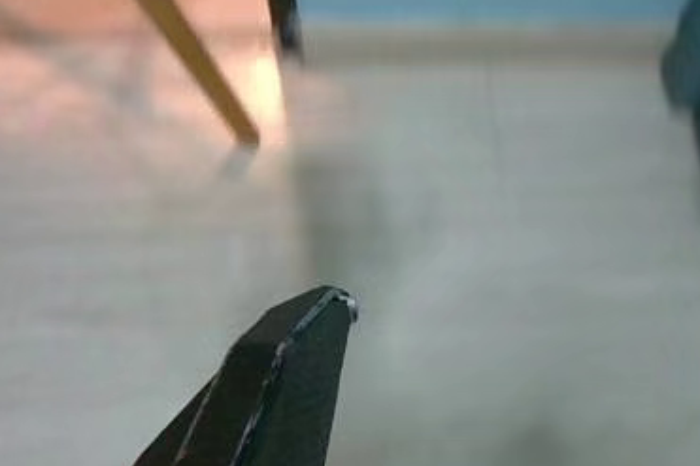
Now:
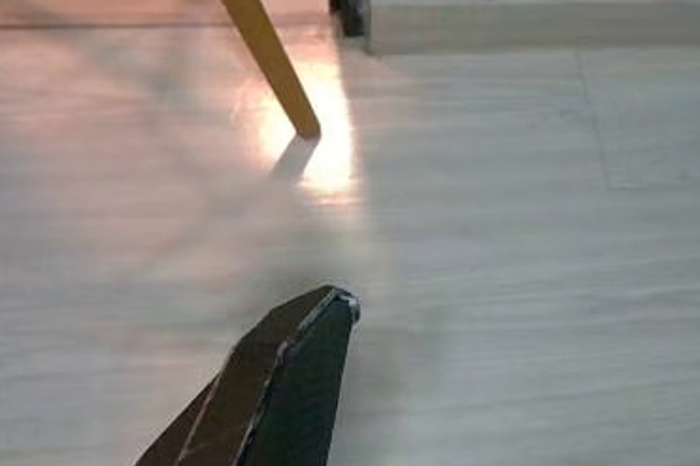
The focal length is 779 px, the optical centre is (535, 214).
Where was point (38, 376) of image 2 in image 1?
[23, 347]
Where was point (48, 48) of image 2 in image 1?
[26, 57]
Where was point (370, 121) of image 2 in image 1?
[303, 131]
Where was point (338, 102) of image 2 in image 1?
[277, 114]
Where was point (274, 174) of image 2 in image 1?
[220, 177]
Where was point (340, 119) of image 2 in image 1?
[278, 129]
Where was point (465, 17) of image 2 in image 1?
[389, 40]
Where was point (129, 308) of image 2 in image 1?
[96, 292]
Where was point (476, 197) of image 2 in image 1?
[389, 201]
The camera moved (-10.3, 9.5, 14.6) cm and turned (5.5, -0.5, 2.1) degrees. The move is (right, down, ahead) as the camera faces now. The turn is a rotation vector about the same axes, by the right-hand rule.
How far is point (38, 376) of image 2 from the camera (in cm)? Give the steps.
Same point in image 1: (23, 347)
Lens distortion: small
Without the rotation = (23, 347) rotated by (-5.5, 0.5, -2.1) degrees = (28, 444)
Shift in y = 444 - 376 = 68 px
Pixels from centre = 444 - 214 = 230 px
Depth = (focal length · move down - pixels from centre · move ahead) / shift = (779 · 9.5 - 230 · 14.6) / 68 = (7400.5 - 3358) / 68 = 4042.5 / 68 = 59.4 cm
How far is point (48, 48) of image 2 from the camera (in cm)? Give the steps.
Same point in image 1: (26, 57)
Lens distortion: small
Without the rotation = (26, 57) rotated by (-5.5, 0.5, -2.1) degrees = (38, 152)
Shift in y = 152 - 48 = 104 px
Pixels from centre = 152 - 214 = -62 px
Depth = (focal length · move down - pixels from centre · move ahead) / shift = (779 · 9.5 - (-62) · 14.6) / 104 = (7400.5 - (-905.2)) / 104 = 8305.7 / 104 = 79.9 cm
